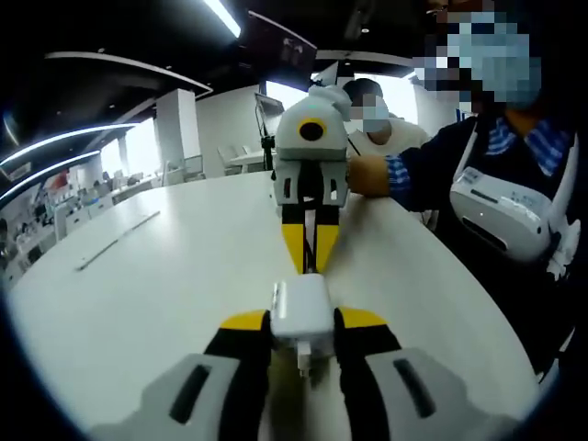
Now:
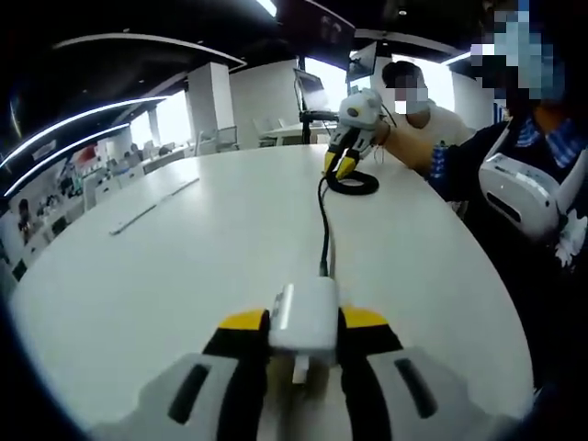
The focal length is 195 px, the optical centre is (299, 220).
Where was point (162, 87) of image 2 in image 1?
[131, 114]
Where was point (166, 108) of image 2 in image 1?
[135, 136]
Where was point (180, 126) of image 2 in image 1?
[148, 155]
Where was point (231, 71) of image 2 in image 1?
[197, 98]
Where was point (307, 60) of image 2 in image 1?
[269, 84]
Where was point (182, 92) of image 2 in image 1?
[150, 119]
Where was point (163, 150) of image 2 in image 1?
[131, 180]
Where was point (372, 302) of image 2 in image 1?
hidden
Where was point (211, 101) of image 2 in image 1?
[178, 129]
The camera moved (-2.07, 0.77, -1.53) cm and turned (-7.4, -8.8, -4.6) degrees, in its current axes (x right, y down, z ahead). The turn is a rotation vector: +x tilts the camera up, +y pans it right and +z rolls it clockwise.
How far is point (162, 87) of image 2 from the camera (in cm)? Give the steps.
Match in image 1: (131, 114)
Lens distortion: too large to triangulate
Estimated depth ≈ 340.4 cm
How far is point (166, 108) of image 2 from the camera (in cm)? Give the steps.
Match in image 1: (135, 136)
Lens distortion: too large to triangulate
Estimated depth ≈ 433.1 cm
